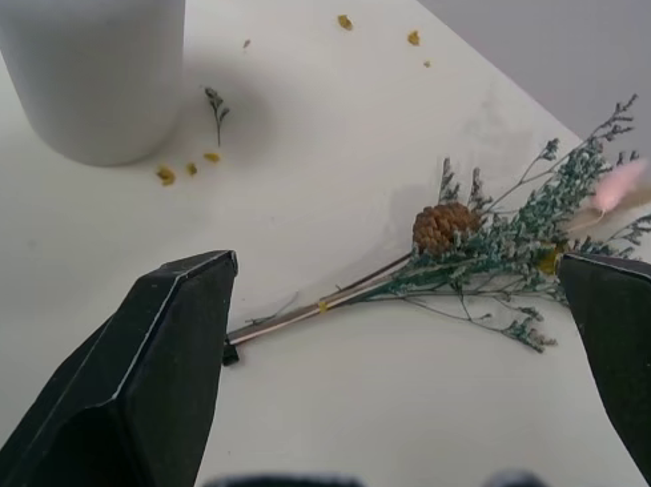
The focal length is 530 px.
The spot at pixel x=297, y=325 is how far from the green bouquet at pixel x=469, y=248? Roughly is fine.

approximately 10 centimetres

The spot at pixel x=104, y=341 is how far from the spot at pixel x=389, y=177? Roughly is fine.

approximately 27 centimetres

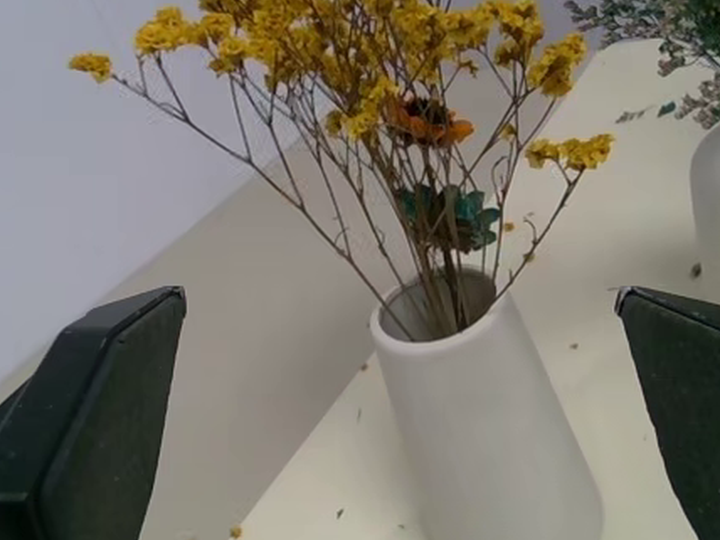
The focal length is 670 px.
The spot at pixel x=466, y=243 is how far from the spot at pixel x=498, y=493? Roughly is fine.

approximately 11 centimetres

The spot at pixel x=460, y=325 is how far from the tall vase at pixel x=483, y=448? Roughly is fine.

approximately 5 centimetres

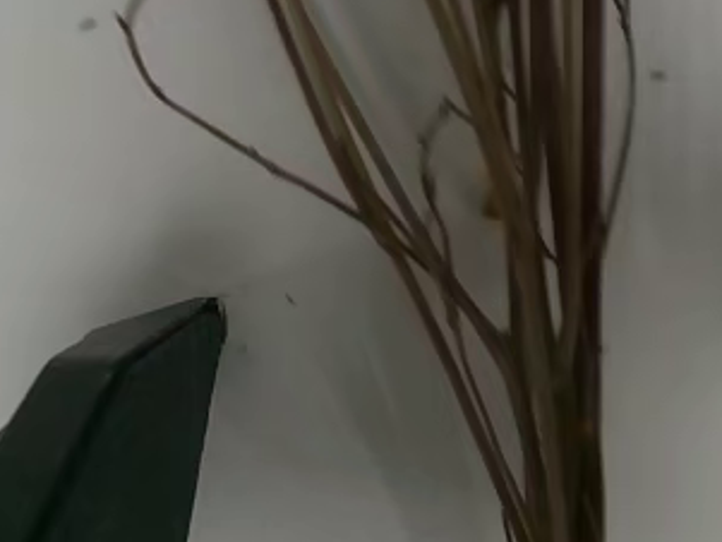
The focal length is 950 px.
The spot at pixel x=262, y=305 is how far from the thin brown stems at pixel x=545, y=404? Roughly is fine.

approximately 3 centimetres

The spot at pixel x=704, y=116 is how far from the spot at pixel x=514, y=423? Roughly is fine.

approximately 4 centimetres

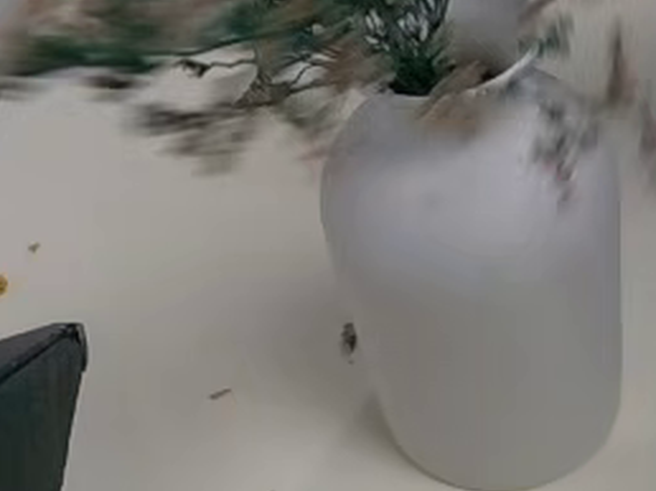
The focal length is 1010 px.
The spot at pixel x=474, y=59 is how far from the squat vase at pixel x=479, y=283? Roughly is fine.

approximately 5 centimetres

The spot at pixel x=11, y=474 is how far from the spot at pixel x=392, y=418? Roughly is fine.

approximately 22 centimetres

